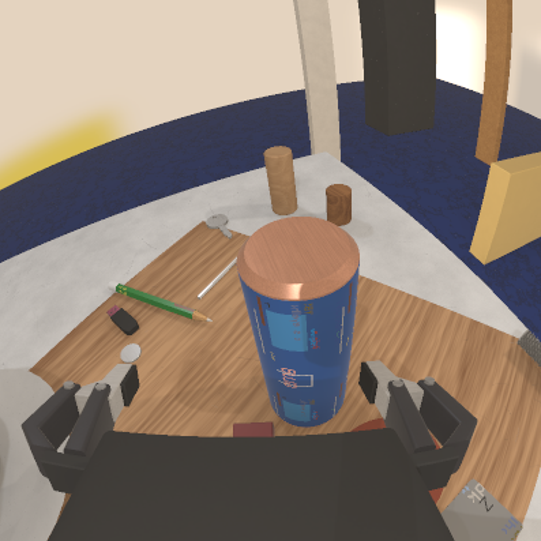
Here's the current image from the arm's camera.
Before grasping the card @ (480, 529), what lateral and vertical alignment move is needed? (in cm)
right by 14.1 cm, down by 9.9 cm
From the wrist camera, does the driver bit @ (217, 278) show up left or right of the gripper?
left
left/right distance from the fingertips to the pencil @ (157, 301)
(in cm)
left by 8.5 cm
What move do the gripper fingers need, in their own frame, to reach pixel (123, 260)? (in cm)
left by 14.7 cm, up by 0.6 cm, forward by 24.9 cm
